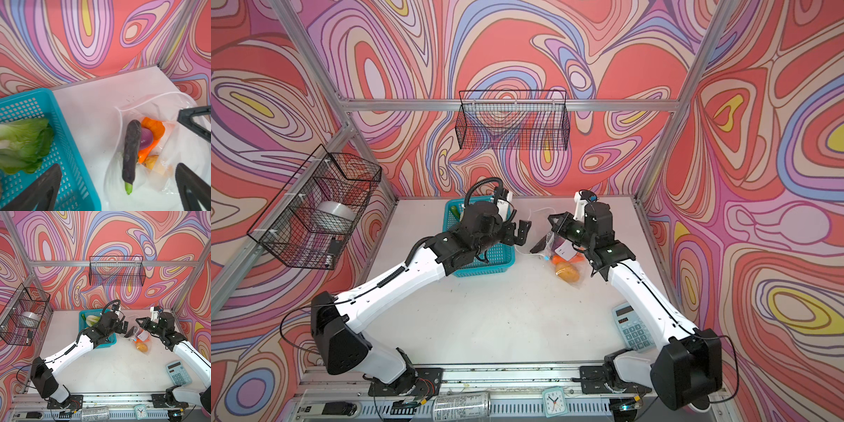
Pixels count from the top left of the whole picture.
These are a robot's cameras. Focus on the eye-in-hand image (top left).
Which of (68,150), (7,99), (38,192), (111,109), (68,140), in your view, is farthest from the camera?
(111,109)

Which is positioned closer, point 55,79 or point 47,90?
point 47,90

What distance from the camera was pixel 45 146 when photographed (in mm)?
349

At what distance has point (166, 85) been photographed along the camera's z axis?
23.51 inches

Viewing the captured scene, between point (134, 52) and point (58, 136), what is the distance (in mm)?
498

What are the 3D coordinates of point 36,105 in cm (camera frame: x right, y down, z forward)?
(-21.2, 0.0, 39.4)

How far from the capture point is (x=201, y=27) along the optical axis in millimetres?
474

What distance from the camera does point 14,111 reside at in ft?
1.225

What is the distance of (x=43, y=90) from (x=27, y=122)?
0.092 metres

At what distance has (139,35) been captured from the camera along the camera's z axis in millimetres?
534

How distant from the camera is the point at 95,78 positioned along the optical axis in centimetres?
59.3

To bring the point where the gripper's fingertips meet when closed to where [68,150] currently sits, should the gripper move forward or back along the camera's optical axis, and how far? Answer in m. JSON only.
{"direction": "forward", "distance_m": 0.222}

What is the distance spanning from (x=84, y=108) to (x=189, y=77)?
0.558 meters

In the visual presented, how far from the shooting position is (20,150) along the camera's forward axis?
0.297 meters

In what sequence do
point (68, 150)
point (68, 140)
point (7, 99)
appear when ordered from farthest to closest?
1. point (7, 99)
2. point (68, 150)
3. point (68, 140)

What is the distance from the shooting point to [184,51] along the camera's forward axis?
572 mm

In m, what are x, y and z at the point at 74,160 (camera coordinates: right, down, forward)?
(-0.070, 0.119, 0.287)

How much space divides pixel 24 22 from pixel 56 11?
0.095m

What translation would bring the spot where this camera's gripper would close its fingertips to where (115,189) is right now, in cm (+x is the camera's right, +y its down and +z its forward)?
(2.1, 17.3, 24.2)

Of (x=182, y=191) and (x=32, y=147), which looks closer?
(x=182, y=191)

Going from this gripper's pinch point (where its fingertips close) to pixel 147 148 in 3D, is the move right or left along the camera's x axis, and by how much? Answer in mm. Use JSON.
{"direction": "right", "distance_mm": 116}

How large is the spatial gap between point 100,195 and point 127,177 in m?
0.142

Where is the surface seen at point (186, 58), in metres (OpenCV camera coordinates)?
(0.425, -0.232, 0.570)

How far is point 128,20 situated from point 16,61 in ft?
1.403

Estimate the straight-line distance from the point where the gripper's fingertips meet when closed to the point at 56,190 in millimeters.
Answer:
47

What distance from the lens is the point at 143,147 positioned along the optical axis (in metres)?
0.329

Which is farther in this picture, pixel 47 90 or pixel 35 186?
pixel 47 90
